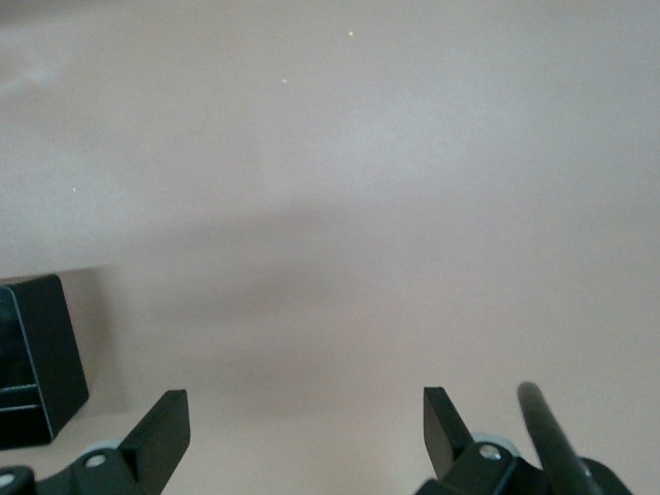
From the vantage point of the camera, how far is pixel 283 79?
0.576 meters

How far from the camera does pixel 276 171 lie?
600mm

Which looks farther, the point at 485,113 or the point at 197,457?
the point at 197,457

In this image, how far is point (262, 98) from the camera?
1.907 feet

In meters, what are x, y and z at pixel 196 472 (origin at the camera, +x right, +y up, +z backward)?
(-0.241, -0.396, -0.699)

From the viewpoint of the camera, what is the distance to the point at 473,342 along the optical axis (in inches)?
25.26

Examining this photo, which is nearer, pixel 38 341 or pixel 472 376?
pixel 38 341

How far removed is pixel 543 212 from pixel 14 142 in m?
0.812

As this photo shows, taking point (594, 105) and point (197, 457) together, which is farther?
point (197, 457)

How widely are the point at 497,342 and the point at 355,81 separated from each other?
0.461m

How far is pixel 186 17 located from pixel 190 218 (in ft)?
0.945

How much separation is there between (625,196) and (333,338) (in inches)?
19.51

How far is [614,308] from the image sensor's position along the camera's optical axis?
0.626m

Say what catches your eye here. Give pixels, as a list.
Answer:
- box (31, 361)

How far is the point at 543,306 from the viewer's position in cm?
62.8

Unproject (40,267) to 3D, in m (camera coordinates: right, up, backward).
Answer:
(-0.470, -0.030, -0.636)

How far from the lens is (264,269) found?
2.062ft

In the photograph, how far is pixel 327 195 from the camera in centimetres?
60.5
